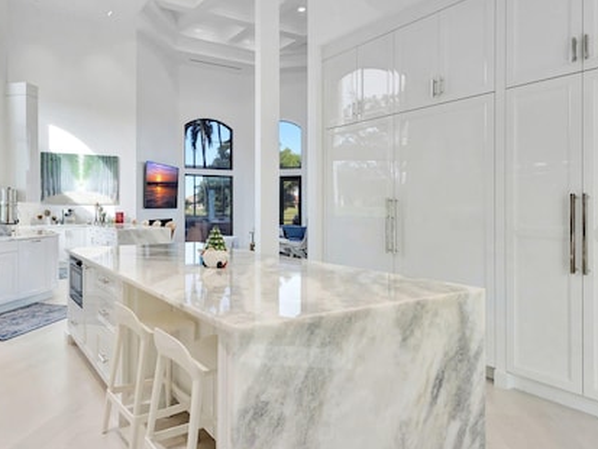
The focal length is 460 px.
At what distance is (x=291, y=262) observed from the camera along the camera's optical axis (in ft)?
9.82

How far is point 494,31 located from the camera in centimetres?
335

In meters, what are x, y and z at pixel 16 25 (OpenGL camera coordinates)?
(-4.93, 3.48, -7.34)

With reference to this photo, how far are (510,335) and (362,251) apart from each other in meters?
1.37

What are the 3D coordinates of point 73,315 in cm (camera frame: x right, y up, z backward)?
(-199, -80, -388)

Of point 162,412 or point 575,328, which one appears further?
point 575,328

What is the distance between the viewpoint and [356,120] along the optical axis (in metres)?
4.33

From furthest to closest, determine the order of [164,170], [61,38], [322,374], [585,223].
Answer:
[164,170] > [61,38] > [585,223] > [322,374]

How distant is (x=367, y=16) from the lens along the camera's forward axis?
4.15 meters

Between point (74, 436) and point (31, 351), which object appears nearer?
point (74, 436)

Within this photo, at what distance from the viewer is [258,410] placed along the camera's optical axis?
5.06 feet

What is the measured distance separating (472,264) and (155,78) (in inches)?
329

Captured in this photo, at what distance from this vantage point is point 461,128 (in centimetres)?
356

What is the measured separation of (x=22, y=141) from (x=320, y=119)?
4.29 metres

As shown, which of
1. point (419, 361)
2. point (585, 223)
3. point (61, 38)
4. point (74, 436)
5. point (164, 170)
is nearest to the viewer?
point (419, 361)

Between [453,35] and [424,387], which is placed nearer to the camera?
[424,387]

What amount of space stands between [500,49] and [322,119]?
5.93ft

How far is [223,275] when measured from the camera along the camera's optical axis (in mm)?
2386

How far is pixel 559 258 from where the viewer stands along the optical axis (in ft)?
10.2

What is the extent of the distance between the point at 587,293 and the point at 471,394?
1.25 metres

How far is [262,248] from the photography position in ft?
16.0

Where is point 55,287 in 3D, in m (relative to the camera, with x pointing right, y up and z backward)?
(-3.28, -0.85, -5.89)

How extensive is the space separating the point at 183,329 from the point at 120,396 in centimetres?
66
